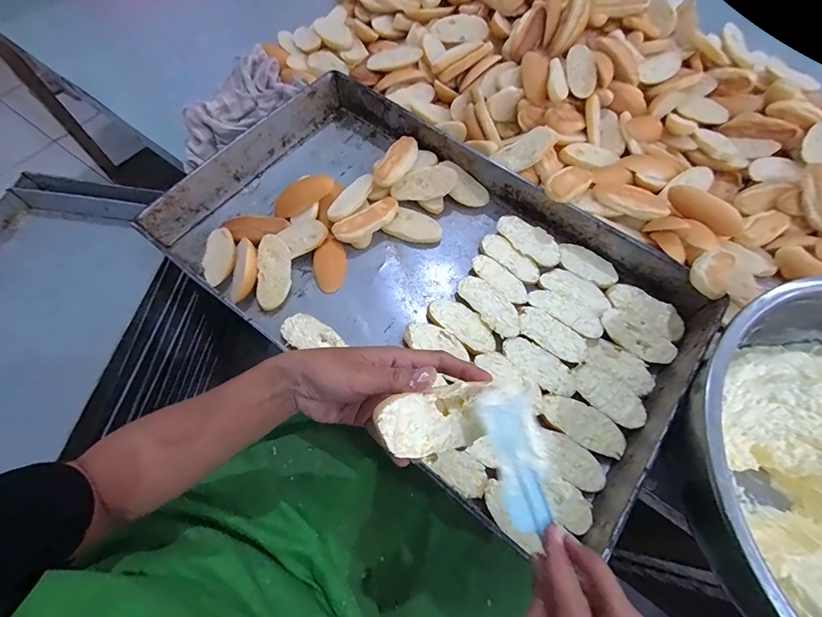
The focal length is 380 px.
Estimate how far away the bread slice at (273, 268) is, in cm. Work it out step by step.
Edge pixels: (273, 234), (271, 311)
Real size ≈ 9.8 cm
Size in pixels = sqrt((273 - 271)^2 + (311 - 234)^2) = 77 px
Distance from the camera = focal length * real size / size in pixels = 380 * 9.8 / 77 = 48.4 cm
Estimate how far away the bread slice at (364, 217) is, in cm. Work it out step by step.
Edge pixels: (335, 237), (398, 205)
Real size ≈ 9.6 cm
Size in pixels = sqrt((398 - 335)^2 + (237 - 205)^2) = 71 px
Distance from the camera = focal length * real size / size in pixels = 380 * 9.6 / 71 = 51.4 cm
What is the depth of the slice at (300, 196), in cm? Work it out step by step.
Edge pixels: (275, 215), (332, 179)
Real size ≈ 9.4 cm
Size in pixels = sqrt((332 - 275)^2 + (215 - 179)^2) = 67 px
Distance from the camera = focal length * real size / size in pixels = 380 * 9.4 / 67 = 53.3 cm
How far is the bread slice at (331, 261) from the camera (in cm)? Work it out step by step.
Edge pixels: (329, 236), (329, 293)
Real size ≈ 7.5 cm
Size in pixels = 293 - 236 = 57 px
Distance from the camera = focal length * real size / size in pixels = 380 * 7.5 / 57 = 50.0 cm
